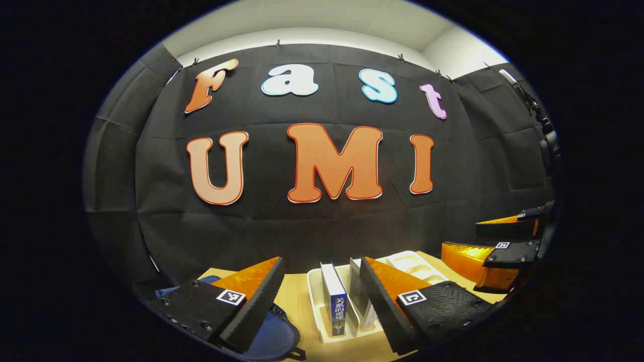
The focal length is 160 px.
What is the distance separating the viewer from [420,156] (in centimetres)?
63.1

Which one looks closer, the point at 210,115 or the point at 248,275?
the point at 248,275

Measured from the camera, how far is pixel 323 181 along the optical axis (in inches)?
22.71

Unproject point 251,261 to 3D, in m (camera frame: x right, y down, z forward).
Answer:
(-0.318, 0.390, 0.597)

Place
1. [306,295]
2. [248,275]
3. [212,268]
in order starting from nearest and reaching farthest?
[248,275] < [306,295] < [212,268]

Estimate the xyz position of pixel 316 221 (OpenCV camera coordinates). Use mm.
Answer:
(-23, 159, 603)

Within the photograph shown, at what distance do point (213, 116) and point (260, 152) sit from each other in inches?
11.93

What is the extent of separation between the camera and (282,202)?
22.52 inches

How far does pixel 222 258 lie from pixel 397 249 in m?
0.843

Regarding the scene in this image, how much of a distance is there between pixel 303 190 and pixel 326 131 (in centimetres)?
26.3

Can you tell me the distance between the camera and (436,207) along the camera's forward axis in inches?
26.55

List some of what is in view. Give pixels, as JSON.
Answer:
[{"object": "bookshelf", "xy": [314, 296]}]

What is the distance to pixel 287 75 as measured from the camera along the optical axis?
1.711ft

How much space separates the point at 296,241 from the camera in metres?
0.605

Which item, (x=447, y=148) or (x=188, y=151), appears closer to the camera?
(x=188, y=151)

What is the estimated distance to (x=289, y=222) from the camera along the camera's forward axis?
1.936 feet

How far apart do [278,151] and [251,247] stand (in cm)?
45.9

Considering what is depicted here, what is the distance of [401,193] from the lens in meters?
0.634
